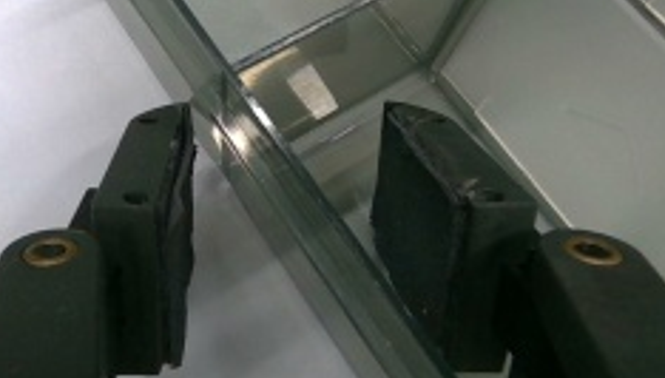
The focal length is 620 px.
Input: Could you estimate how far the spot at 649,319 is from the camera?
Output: Roughly 2.4 inches.
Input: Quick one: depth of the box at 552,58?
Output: Roughly 3.9 inches.
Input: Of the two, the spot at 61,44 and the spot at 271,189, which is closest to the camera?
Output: The spot at 271,189.
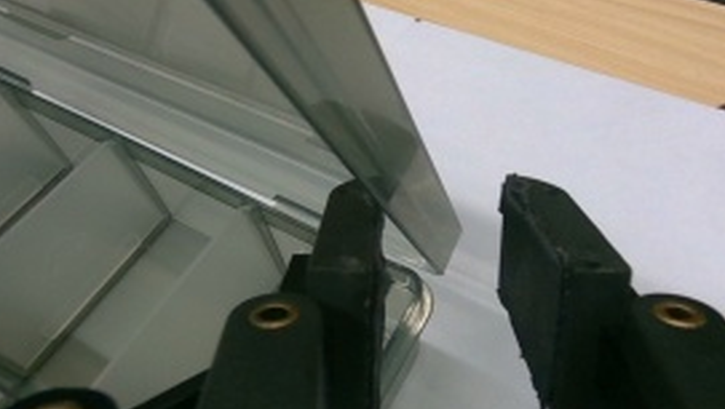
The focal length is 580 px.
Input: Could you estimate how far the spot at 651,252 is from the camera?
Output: Roughly 6.8 inches.
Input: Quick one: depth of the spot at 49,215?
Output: Roughly 6.2 inches.
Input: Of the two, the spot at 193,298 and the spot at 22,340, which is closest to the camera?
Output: The spot at 193,298.
